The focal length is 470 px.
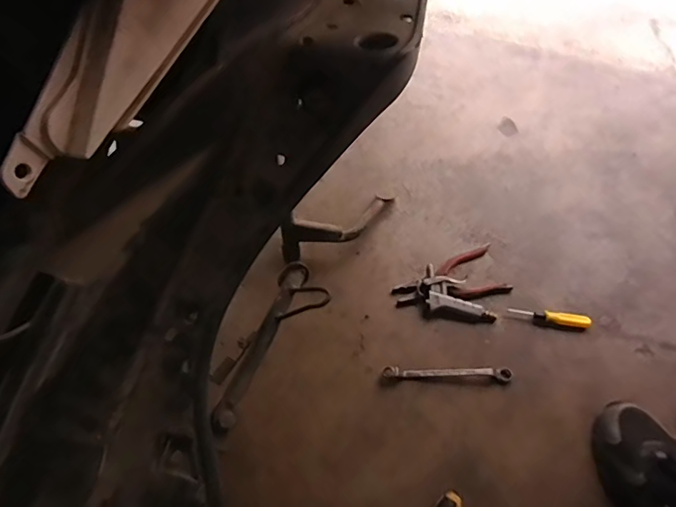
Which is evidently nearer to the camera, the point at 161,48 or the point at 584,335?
the point at 161,48

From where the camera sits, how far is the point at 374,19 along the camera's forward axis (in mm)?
432

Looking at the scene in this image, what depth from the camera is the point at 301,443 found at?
68.0 centimetres

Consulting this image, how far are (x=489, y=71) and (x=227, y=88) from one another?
87.5 cm

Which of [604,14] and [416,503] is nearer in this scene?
[416,503]

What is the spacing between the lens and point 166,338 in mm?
388

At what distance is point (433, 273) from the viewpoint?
2.568 ft

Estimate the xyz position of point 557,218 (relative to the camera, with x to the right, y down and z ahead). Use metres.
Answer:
(0.404, -0.064, 0.872)

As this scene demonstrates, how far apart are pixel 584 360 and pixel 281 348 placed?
0.475 m

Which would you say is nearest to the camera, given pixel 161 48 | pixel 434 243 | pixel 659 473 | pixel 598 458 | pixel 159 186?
pixel 161 48

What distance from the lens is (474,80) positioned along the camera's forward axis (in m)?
1.063

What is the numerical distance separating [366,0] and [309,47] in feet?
0.318

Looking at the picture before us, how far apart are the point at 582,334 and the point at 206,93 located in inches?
26.72

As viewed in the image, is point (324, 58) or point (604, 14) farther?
point (604, 14)

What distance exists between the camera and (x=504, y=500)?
640mm

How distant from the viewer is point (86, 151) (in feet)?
0.816

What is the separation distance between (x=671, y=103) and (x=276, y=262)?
0.935 meters

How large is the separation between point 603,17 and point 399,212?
93.6cm

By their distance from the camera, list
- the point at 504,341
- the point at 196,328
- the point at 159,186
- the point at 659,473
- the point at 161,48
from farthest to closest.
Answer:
the point at 504,341, the point at 659,473, the point at 196,328, the point at 159,186, the point at 161,48

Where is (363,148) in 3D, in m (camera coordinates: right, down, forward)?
(0.051, -0.211, 0.952)

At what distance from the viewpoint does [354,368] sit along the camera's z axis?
0.729 m

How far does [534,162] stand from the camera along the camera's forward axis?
949 mm

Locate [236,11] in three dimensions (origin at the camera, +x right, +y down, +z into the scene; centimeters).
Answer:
(-7.3, -17.3, 33.8)
